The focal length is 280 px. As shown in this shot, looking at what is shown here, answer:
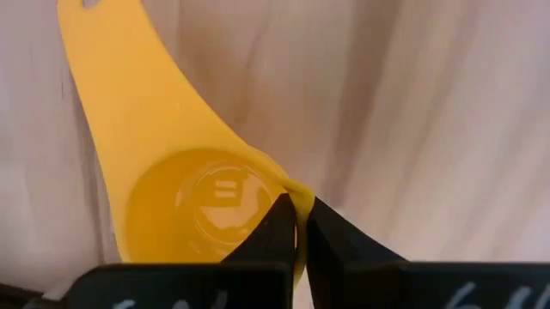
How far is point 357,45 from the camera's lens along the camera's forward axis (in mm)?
119

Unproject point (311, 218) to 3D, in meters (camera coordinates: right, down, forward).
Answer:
(0.012, 0.019, 0.082)

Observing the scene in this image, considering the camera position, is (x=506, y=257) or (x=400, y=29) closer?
(x=400, y=29)

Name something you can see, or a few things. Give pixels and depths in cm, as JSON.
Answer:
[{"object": "yellow cup", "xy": [186, 185], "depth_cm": 14.0}]

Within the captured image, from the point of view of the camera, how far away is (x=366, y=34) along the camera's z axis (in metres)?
0.117

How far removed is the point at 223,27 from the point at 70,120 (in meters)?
0.098

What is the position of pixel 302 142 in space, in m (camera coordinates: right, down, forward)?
(0.015, -0.006, 0.139)

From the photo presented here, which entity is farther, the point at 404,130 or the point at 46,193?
the point at 46,193

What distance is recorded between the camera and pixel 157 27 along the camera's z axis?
12.5 centimetres

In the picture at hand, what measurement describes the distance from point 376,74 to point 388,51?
10 mm

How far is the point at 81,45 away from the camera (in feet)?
0.420

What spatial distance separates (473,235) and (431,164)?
5.1cm

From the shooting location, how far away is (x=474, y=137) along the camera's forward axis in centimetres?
12.8

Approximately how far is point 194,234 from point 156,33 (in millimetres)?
99

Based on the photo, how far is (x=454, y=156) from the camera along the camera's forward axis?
13.3cm

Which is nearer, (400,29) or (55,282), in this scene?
(400,29)

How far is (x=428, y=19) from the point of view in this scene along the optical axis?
11.2cm

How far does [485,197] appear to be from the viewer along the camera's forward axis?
139 mm
